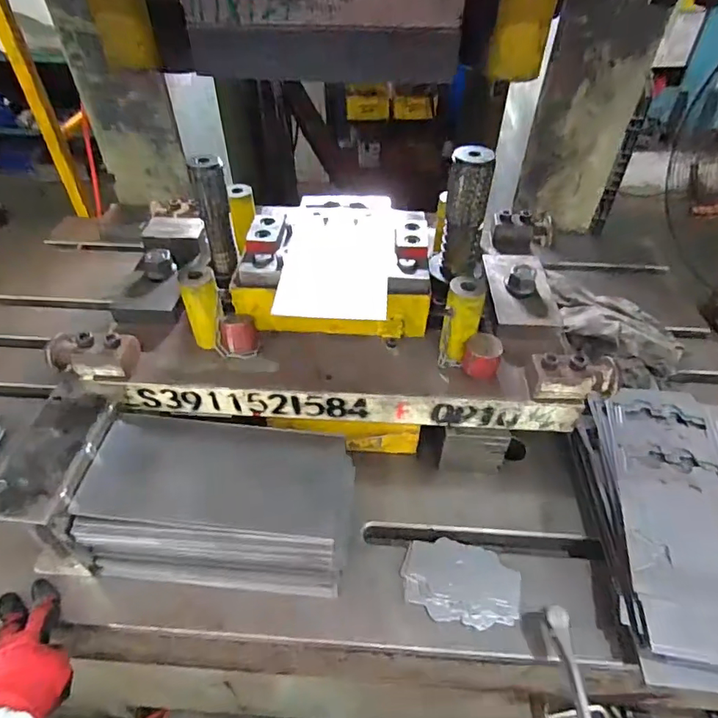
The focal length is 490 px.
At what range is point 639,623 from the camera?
457 millimetres

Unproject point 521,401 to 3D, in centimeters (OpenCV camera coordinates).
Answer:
(18.1, 4.8, 54.2)

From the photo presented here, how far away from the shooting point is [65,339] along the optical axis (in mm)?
562

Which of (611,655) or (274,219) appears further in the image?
(274,219)

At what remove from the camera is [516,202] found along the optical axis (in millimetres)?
1007

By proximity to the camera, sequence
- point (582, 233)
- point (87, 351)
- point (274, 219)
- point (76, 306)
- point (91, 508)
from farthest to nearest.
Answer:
point (582, 233) → point (76, 306) → point (274, 219) → point (87, 351) → point (91, 508)

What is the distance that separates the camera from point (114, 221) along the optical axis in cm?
104.7

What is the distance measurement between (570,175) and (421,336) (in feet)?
1.94

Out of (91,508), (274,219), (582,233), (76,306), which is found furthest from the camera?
(582,233)

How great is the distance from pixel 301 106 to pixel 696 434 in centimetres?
204.5

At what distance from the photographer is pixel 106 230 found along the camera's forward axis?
3.409ft

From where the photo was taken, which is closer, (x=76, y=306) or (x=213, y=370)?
(x=213, y=370)

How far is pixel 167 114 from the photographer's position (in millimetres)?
928

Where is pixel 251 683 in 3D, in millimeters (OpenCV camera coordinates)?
(-206, 622, 934)

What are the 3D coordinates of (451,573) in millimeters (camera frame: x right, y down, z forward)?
(99, 230, 522)

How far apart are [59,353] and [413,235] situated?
1.414 ft

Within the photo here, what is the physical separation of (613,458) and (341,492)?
1.053 feet

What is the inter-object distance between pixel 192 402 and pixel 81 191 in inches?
36.62

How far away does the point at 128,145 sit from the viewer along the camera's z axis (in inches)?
38.36

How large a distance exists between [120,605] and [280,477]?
20.6 centimetres

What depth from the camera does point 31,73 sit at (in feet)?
3.35

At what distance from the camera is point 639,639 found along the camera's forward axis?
45.3cm

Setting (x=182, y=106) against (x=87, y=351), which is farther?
(x=182, y=106)
